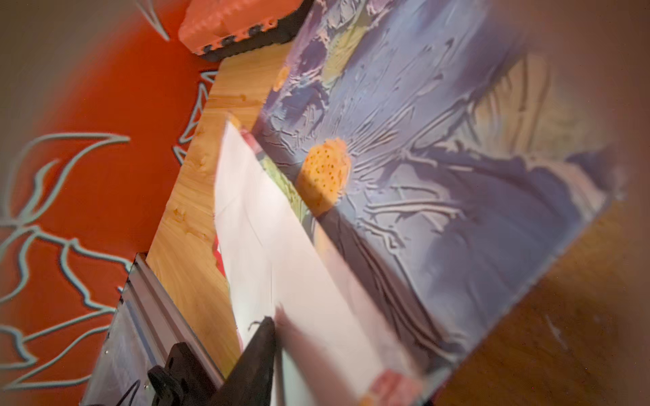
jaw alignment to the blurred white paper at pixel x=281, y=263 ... 17 millimetres left, 19 millimetres up.
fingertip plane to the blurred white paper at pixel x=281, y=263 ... 15 millimetres.
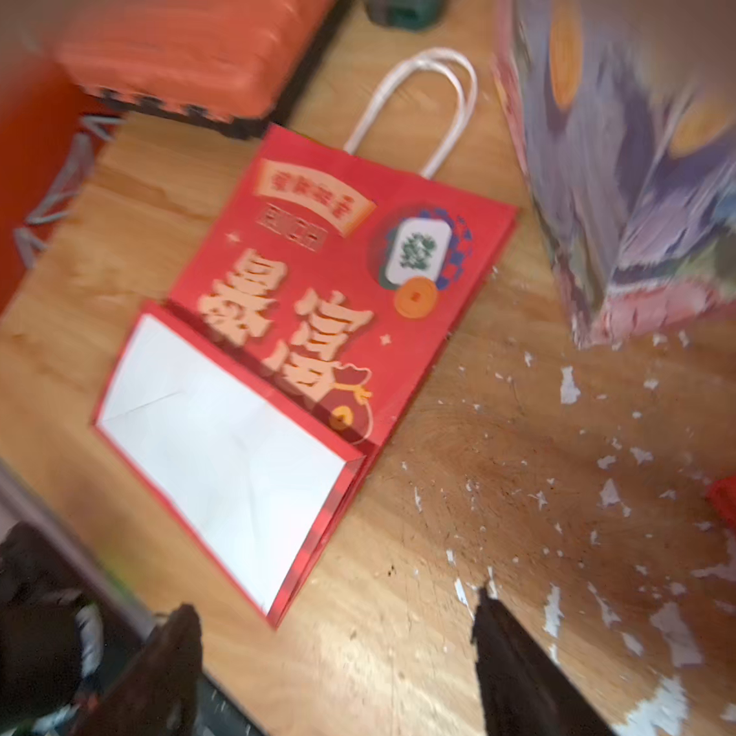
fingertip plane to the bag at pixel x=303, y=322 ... 224 millimetres.
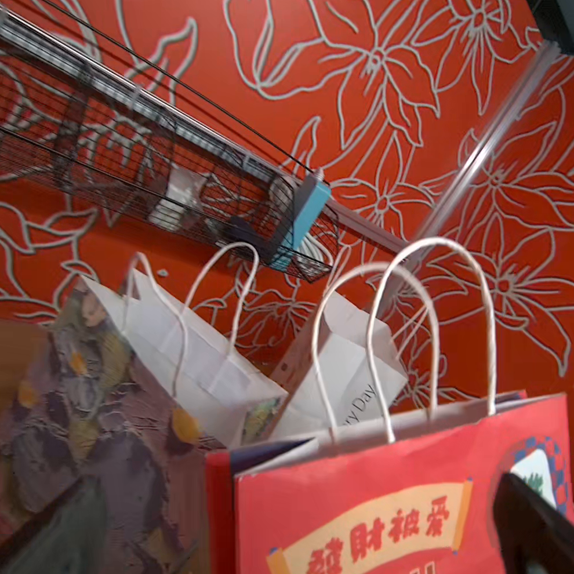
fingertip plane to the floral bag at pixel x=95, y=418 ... 179 millimetres.
